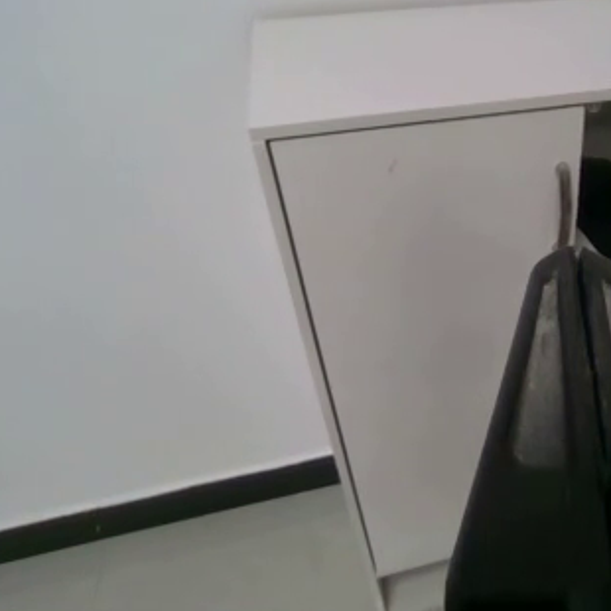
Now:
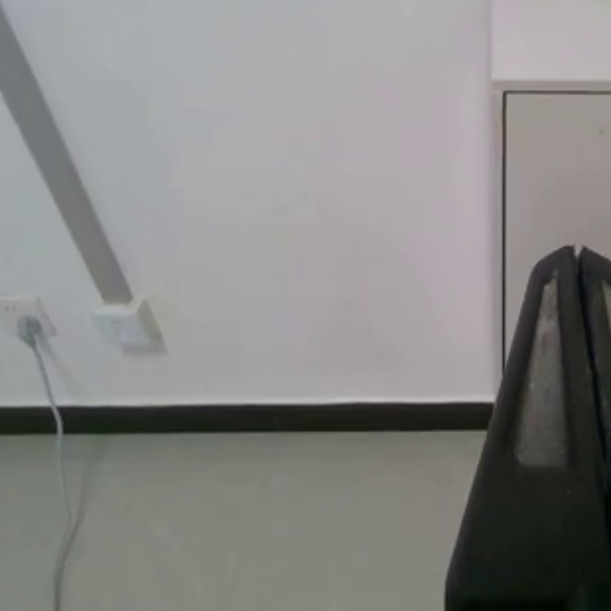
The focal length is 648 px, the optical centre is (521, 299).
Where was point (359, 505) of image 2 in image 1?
[215, 601]
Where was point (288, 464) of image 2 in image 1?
[122, 574]
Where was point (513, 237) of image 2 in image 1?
[313, 297]
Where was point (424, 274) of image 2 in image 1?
[242, 335]
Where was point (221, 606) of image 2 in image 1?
out of view
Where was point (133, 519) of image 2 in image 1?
out of view
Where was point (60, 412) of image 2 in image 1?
out of view
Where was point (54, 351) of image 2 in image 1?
out of view
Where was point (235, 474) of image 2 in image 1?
[54, 602]
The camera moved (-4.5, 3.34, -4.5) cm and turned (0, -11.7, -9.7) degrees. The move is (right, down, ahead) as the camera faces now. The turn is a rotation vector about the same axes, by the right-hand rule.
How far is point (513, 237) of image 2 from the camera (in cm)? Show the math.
In image 1: (313, 297)
Lens distortion: small
Without the rotation = (313, 297) rotated by (0, 11.7, 9.7) degrees = (454, 274)
Disparity in x = 454 - 513 = -59 px
Pixels from centre = 454 - 521 = -67 px
Depth = (focal length * move right - pixels from centre * move ahead) / disparity = (648 * (-4.5) - (-67) * (-4.5)) / (-59) = (-2916 - 301.5) / (-59) = -3217.5 / (-59) = 54.5 cm
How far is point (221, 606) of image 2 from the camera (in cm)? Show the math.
In image 1: out of view, so can't triangulate
Depth by eye: about 87.5 cm
